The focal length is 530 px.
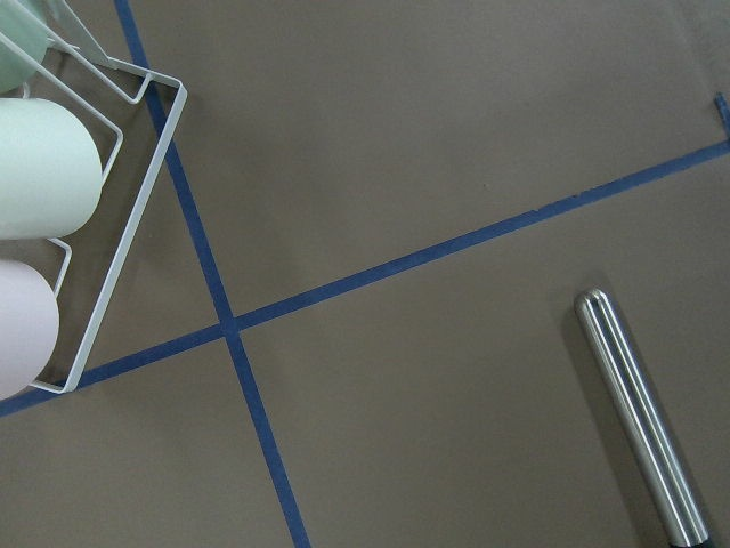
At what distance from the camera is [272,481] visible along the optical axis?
0.355 m

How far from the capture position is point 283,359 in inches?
14.39

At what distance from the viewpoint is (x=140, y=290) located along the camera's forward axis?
0.368m

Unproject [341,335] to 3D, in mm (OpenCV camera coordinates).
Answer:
(-17, 40, 369)

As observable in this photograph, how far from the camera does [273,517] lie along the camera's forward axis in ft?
1.154

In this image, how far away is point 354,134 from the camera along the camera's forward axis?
38.8cm

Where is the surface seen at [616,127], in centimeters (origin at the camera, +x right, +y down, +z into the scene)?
(18.7, -11.2, 39.6)

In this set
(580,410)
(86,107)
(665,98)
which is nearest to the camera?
(86,107)

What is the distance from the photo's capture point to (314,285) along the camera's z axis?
1.222 feet

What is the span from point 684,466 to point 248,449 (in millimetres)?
301

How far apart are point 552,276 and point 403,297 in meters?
0.108

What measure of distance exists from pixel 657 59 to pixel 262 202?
0.318 metres

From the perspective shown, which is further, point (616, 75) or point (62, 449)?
point (616, 75)

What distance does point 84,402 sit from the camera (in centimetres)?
35.6

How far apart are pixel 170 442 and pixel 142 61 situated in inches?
10.74

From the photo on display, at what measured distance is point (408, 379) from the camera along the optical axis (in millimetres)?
367

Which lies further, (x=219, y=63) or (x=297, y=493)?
(x=219, y=63)

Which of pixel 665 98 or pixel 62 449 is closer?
pixel 62 449

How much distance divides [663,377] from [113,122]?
1.415ft

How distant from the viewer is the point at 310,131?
387 mm

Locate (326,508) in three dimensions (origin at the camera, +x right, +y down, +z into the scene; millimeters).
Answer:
(-26, 154, 354)

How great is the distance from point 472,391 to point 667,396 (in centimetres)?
13.8

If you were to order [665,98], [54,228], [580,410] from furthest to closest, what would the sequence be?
1. [665,98]
2. [580,410]
3. [54,228]
